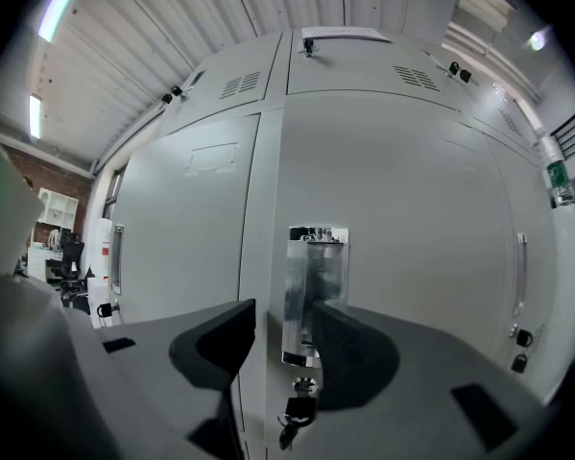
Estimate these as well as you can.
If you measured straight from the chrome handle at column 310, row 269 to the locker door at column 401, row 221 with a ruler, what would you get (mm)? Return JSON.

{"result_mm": 82}

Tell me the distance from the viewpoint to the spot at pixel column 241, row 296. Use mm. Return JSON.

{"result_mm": 113}

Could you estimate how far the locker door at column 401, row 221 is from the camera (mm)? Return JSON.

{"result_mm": 96}

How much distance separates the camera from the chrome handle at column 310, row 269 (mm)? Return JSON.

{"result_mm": 116}

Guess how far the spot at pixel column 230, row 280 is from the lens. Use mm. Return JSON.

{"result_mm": 118}

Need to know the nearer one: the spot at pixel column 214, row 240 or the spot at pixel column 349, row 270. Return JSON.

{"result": "spot at pixel column 349, row 270"}

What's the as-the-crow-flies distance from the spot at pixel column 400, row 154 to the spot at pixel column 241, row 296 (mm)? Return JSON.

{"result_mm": 190}

